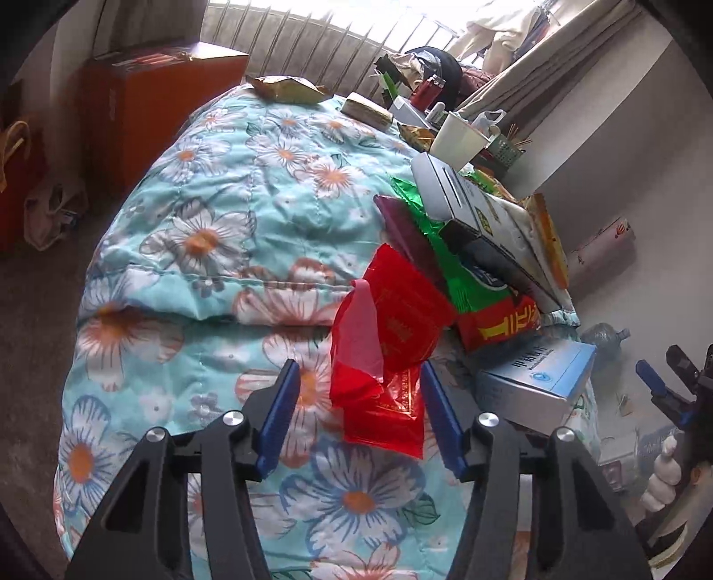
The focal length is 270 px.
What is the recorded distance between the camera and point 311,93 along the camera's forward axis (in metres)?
0.277

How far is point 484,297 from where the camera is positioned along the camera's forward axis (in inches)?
6.82

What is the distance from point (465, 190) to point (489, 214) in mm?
26

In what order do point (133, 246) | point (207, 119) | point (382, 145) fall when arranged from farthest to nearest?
point (382, 145), point (207, 119), point (133, 246)

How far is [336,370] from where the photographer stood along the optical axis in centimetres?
12.4

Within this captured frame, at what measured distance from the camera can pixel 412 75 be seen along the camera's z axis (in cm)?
112.9

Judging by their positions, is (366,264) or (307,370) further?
(366,264)

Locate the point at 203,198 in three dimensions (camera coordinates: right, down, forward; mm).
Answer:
(-99, -66, 148)

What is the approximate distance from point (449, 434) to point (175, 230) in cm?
16.9

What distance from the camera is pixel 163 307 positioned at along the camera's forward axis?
11.0 cm

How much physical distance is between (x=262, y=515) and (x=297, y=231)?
0.164 metres

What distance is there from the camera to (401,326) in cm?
15.6

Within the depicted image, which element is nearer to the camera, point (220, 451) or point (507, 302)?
point (220, 451)

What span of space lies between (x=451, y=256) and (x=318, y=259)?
87mm

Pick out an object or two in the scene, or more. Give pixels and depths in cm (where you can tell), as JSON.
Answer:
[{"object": "flowered quilt", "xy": [214, 250], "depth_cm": 13.9}, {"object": "crumpled red wrapper", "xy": [392, 330], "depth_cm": 15.5}, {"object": "orange cabinet", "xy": [147, 103]}]

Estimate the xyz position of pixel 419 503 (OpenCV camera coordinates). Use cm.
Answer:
(3.6, 11.6, 12.2)

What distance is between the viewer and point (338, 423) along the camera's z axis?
0.430ft

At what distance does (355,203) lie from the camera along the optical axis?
0.208 meters
